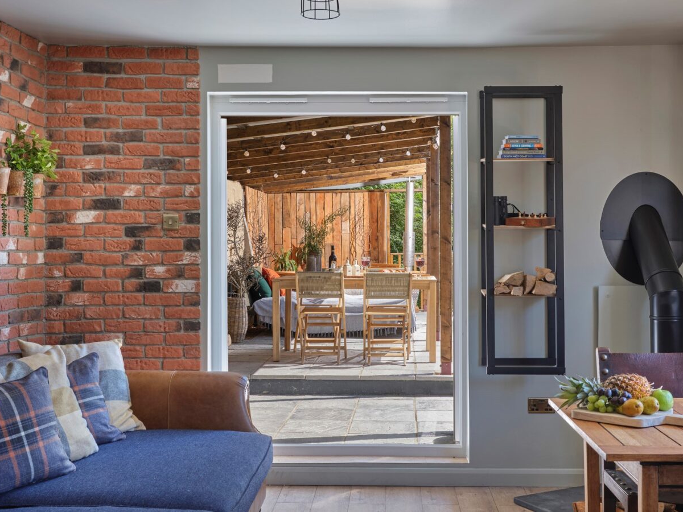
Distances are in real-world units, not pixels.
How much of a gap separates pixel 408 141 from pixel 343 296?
2.35m

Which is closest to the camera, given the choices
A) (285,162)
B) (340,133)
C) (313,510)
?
(313,510)

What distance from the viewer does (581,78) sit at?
3743 millimetres

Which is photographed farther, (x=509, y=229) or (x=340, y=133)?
(x=340, y=133)

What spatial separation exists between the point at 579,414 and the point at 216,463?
1.34 metres

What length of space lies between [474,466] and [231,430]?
1.46 meters

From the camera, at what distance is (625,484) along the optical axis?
2237mm

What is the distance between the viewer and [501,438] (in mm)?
3758

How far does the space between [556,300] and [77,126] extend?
2.78m

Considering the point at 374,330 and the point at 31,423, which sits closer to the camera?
the point at 31,423

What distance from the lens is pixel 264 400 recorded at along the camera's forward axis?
5843 millimetres

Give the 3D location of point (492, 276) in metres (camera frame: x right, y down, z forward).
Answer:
(0.80, 0.11, 3.60)

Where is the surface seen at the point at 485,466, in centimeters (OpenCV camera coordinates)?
(80, 117, 376)

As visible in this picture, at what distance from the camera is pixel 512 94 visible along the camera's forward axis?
3632mm

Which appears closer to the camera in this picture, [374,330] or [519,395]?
[519,395]

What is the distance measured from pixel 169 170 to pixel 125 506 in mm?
1984

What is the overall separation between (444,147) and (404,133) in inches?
77.0

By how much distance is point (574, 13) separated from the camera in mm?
3213

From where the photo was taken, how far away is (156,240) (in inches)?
148

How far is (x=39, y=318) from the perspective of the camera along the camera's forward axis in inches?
147

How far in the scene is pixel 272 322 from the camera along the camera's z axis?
7.70 m

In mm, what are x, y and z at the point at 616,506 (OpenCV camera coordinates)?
(1004, 917, 2468)

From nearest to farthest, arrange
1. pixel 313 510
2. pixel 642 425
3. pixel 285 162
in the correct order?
1. pixel 642 425
2. pixel 313 510
3. pixel 285 162
